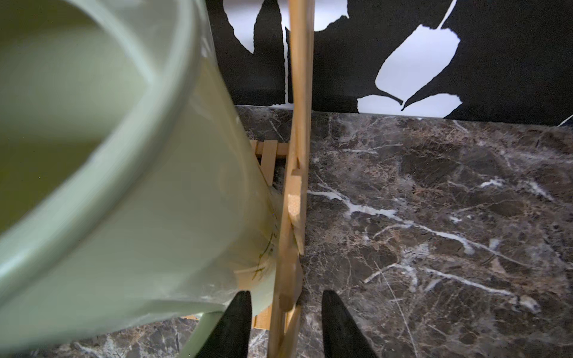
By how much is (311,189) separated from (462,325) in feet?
0.668

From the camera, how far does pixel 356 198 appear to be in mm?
263

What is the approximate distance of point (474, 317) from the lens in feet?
0.669

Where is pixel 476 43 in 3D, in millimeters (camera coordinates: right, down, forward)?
(211, -144, 219)

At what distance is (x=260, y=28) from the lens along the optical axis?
0.245 m

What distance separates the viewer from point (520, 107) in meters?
0.274

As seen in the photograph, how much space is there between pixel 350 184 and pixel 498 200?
0.577ft

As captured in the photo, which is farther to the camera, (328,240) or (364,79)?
(364,79)

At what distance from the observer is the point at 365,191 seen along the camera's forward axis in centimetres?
26.5

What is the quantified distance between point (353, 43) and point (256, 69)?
0.135 meters

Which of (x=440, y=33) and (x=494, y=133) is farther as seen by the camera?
(x=494, y=133)

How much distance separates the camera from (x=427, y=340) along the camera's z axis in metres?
0.200

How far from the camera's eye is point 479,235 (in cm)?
23.2

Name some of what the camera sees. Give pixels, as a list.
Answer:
- green can [139,217]

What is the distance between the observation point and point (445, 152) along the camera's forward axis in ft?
0.903

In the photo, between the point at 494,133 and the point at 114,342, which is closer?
the point at 114,342

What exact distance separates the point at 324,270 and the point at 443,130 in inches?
9.94

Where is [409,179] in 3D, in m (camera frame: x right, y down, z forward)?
(0.167, -0.005, 0.266)
